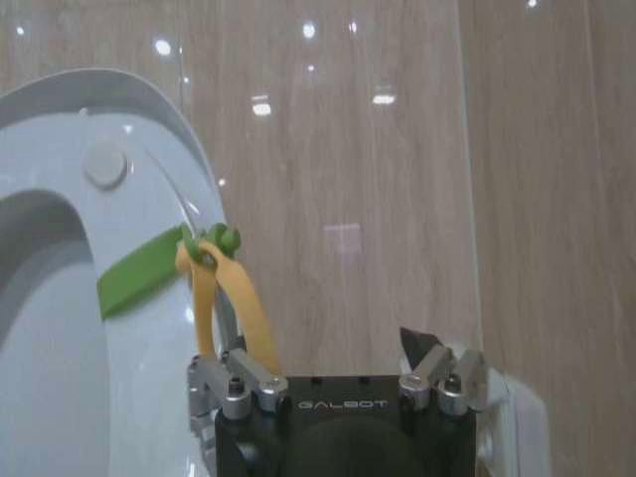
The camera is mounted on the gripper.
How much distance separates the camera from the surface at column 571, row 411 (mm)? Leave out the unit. 346
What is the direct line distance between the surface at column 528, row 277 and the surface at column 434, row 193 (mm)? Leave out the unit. 160
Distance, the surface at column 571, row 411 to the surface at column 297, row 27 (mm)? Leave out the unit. 564
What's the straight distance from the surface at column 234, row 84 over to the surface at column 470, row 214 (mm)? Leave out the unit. 423
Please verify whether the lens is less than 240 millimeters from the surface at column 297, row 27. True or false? False
